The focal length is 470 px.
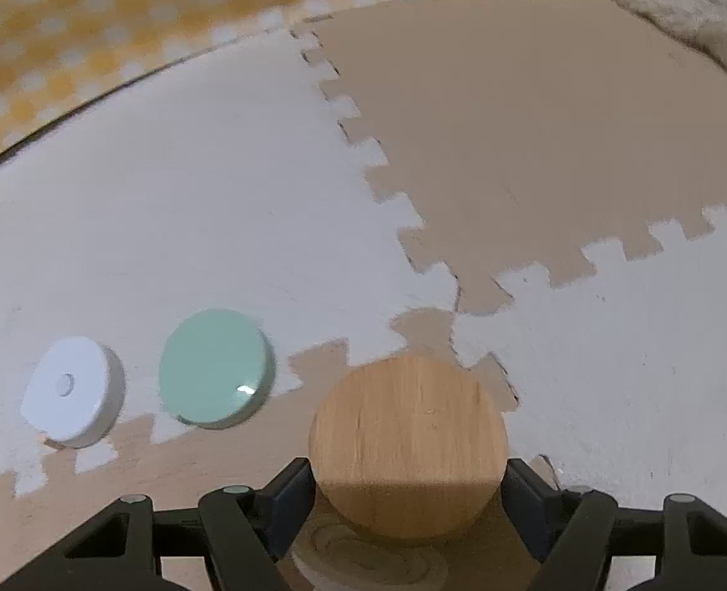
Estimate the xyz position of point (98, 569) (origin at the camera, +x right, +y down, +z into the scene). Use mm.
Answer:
(-46, 43, 59)

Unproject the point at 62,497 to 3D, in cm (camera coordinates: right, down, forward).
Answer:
(-14.6, 8.8, 17.5)

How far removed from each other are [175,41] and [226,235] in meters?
0.208

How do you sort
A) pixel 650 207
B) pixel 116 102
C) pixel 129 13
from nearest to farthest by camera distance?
pixel 650 207 < pixel 129 13 < pixel 116 102

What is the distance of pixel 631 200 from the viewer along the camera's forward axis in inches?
9.03

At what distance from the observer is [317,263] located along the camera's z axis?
0.730ft

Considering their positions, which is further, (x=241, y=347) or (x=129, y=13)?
(x=129, y=13)

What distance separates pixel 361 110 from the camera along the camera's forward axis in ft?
0.908

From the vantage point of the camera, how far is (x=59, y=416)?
18.0 cm

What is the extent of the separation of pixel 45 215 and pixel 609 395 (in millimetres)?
349

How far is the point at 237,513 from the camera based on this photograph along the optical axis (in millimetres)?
89

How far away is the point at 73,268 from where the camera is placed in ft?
0.787

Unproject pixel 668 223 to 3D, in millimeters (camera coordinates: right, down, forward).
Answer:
(166, -45, 220)

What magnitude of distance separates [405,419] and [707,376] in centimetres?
15.3

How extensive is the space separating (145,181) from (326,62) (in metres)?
0.147

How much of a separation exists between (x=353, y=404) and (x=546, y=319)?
0.335 feet

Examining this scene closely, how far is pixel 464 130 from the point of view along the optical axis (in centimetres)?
26.1

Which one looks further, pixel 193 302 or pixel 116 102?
pixel 116 102

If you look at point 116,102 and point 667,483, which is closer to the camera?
point 667,483

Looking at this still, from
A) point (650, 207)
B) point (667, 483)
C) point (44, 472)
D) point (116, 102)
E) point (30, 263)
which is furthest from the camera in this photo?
point (116, 102)

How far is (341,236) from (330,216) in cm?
1.4

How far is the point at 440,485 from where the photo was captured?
12.2 cm

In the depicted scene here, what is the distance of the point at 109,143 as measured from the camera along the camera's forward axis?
0.961 ft
